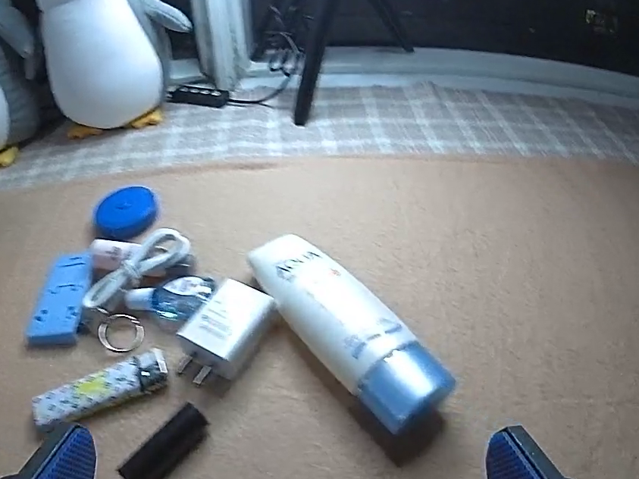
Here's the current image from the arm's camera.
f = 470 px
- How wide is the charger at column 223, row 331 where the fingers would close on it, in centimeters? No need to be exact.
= 4
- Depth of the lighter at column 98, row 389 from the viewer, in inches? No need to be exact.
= 9
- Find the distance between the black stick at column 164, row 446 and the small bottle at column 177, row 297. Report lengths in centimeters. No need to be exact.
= 9
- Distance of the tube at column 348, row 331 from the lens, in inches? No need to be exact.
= 9
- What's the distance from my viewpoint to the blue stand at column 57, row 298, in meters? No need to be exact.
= 0.29
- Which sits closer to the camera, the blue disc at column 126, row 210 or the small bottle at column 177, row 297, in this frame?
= small bottle
